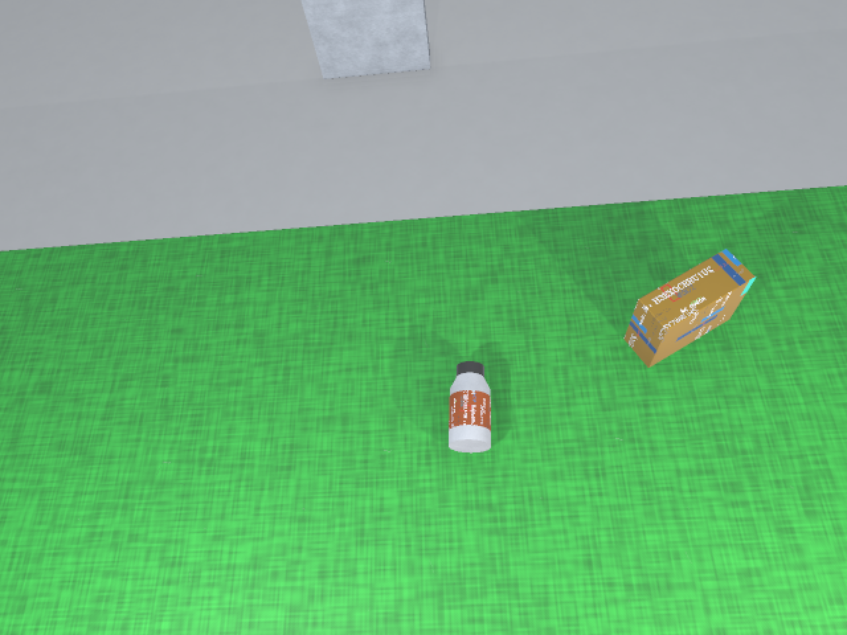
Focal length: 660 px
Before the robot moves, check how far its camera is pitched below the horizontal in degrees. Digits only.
60
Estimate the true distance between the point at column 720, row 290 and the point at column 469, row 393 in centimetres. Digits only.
26.9
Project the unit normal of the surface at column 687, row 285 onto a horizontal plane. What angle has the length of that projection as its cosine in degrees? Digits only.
90
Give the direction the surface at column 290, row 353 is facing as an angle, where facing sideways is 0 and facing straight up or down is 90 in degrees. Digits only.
90
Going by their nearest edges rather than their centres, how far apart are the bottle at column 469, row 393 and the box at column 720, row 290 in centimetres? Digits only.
16.0
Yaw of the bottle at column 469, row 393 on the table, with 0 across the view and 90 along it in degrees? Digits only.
88
